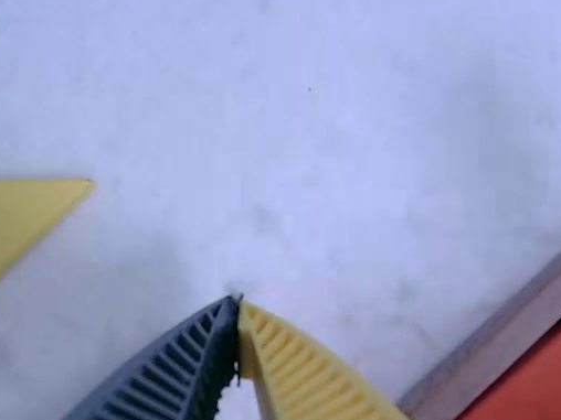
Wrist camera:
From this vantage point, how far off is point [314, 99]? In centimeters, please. 16.5 centimetres
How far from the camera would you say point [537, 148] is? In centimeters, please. 17.6 centimetres
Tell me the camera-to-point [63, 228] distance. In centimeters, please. 14.5 centimetres
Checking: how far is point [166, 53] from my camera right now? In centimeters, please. 15.9 centimetres
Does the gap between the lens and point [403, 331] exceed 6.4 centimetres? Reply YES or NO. YES
